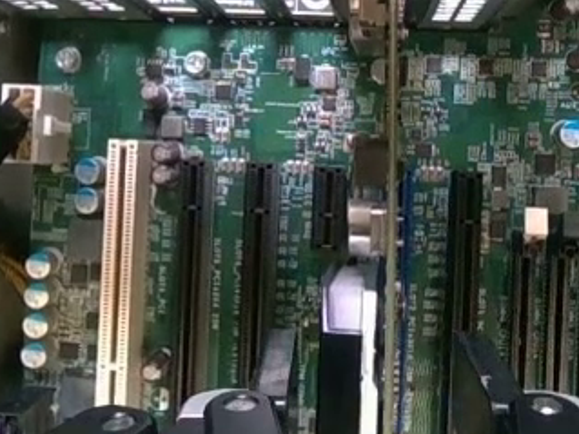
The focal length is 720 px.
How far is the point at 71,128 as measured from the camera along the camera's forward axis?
0.743ft

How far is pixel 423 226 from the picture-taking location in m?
0.216

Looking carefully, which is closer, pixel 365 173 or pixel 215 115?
pixel 365 173

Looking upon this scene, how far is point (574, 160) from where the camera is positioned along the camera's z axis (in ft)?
0.687

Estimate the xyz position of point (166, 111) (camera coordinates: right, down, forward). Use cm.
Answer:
(-3.8, -3.3, 22.3)

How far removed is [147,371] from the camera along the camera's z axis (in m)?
0.219

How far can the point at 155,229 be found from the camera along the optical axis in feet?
0.740

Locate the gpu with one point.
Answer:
(389, 171)

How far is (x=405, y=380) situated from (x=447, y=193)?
0.058 m

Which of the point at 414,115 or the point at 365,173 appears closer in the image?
the point at 365,173

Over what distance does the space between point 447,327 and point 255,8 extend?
0.360ft

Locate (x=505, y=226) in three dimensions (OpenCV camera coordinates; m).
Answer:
(0.065, 0.003, 0.213)

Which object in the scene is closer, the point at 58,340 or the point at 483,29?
the point at 483,29

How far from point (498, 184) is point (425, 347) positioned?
54mm

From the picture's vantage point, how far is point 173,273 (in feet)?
0.744

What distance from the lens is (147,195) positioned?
0.731 ft

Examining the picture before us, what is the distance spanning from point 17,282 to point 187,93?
8.1 centimetres

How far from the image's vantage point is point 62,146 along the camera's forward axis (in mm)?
222
